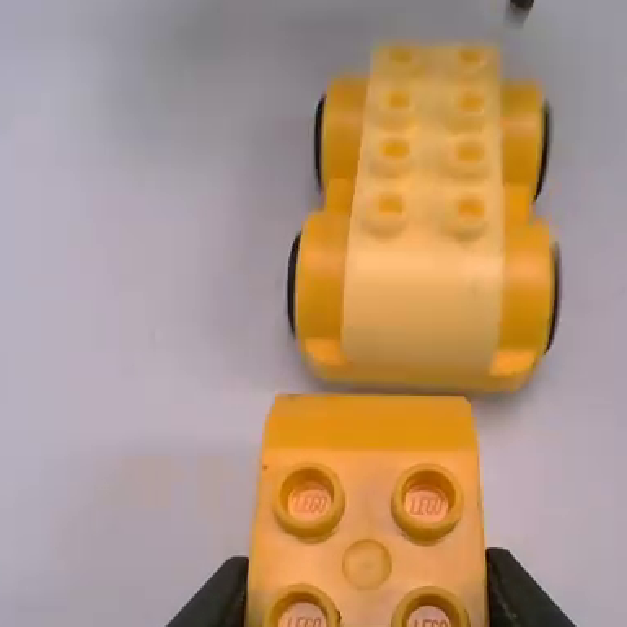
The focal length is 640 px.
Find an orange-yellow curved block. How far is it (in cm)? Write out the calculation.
Location: (367, 552)
Endpoints: (249, 569), (484, 569)
Size in the image = 484 − 249 = 235 px
Actual size ≈ 3.1 cm
Depth = focal length × actual size / size in the image = 640 × 3.1 / 235 = 8.4 cm
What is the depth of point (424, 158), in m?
0.139
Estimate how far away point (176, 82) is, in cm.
21.3
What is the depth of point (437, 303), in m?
0.128
